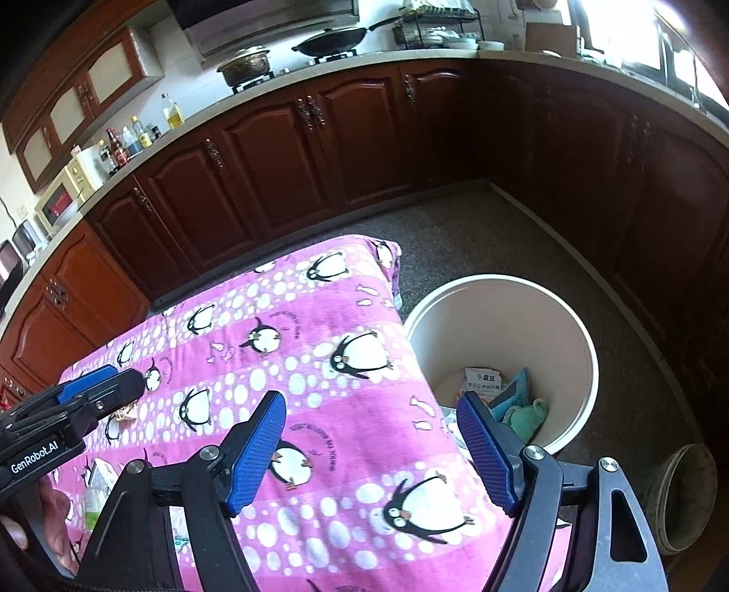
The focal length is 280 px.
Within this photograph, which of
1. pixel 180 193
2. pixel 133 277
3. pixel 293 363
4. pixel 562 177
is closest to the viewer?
pixel 293 363

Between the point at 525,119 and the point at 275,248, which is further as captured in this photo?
the point at 275,248

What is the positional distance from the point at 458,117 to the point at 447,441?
137.3 centimetres

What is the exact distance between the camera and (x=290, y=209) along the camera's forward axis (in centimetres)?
118.2

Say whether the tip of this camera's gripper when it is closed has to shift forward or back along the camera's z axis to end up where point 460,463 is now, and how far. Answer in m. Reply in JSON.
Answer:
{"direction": "forward", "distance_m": 0.052}

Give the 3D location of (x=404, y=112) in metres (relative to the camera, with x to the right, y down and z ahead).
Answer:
(0.160, -0.907, 0.949)

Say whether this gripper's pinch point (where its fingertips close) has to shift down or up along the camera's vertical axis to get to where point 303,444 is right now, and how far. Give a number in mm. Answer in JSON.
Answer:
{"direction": "down", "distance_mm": 63}

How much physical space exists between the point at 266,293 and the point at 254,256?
1.10 m

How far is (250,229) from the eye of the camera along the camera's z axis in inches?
46.92

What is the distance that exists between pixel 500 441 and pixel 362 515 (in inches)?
5.18

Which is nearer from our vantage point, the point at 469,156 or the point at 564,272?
the point at 564,272

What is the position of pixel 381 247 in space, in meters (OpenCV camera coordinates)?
(0.021, -0.115, 0.410)

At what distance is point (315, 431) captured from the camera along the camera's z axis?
217 mm

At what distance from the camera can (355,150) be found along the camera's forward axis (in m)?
1.05

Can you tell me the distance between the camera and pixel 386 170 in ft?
3.81

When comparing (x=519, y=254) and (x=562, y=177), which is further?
(x=519, y=254)

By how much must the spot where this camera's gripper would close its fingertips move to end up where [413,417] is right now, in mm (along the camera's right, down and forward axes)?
(34, 35, 76)

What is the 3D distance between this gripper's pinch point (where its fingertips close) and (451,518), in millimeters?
102

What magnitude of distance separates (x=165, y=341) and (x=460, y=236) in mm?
1144

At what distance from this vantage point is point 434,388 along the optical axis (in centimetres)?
53.9

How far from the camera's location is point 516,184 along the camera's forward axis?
1.06 m

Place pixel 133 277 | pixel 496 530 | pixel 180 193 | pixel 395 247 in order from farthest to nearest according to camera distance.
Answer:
1. pixel 133 277
2. pixel 180 193
3. pixel 395 247
4. pixel 496 530

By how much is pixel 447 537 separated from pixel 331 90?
1.26 metres

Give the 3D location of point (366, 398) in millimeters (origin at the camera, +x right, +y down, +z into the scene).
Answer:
(-1, 61, 224)

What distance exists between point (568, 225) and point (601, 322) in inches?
16.06

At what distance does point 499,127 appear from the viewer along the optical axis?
93.7 centimetres

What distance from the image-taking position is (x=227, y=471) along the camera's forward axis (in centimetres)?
6.6
